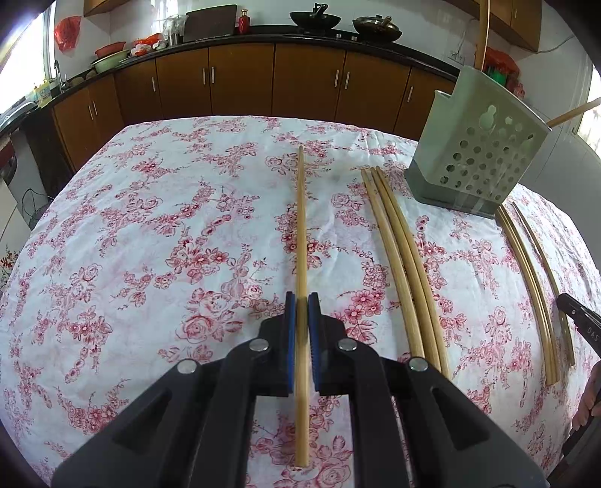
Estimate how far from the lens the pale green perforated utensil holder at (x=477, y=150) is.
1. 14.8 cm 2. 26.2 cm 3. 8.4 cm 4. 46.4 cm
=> 1. 14.8 cm
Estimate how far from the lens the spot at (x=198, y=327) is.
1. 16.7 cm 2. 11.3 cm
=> 2. 11.3 cm
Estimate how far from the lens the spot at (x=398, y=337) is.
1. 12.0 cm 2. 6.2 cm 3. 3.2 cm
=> 1. 12.0 cm
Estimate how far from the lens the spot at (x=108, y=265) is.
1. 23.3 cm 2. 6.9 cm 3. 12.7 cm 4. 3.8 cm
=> 3. 12.7 cm
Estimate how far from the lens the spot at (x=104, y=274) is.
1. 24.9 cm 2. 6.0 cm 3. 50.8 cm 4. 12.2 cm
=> 4. 12.2 cm
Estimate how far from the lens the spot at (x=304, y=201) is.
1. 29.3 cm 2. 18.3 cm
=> 2. 18.3 cm
